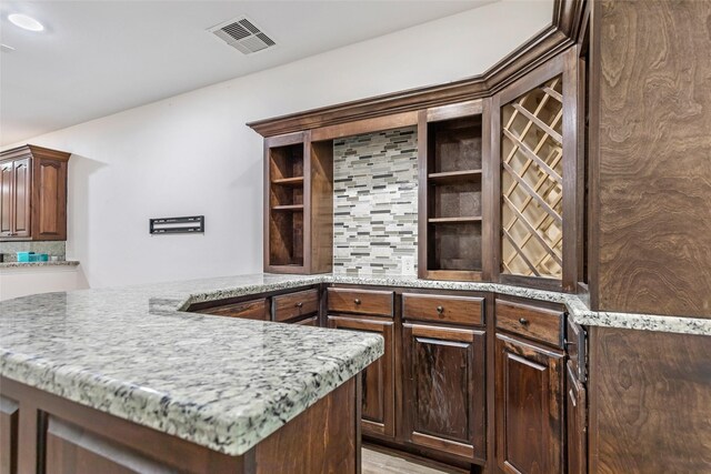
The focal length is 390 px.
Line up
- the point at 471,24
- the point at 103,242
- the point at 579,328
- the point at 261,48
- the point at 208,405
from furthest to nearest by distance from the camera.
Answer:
the point at 103,242 → the point at 261,48 → the point at 471,24 → the point at 579,328 → the point at 208,405

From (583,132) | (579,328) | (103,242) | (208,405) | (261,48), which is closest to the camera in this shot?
(208,405)

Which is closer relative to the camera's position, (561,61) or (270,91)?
(561,61)

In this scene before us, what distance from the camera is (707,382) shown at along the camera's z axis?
3.46 feet

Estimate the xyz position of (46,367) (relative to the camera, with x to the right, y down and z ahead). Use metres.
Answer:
(-0.48, 0.21, 0.62)

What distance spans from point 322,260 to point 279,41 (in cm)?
162

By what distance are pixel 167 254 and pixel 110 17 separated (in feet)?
6.78

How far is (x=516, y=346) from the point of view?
71.3 inches

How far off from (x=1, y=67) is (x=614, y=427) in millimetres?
4577

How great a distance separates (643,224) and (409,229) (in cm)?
161

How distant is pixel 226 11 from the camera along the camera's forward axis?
2.47 metres

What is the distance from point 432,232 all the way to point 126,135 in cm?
357

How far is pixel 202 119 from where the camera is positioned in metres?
3.65

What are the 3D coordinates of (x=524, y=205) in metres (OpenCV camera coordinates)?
(0.84, -0.15, 1.94)

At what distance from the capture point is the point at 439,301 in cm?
210

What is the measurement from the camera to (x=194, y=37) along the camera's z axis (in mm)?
2771

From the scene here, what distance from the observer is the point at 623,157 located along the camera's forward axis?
3.74ft

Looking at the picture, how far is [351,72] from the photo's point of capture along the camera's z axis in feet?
9.65

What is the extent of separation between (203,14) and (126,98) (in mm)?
1875

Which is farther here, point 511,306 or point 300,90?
point 300,90

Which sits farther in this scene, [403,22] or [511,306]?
[403,22]

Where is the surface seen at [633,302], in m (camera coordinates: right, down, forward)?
(0.80, 0.19, 1.13)

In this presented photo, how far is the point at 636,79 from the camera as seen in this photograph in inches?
44.4
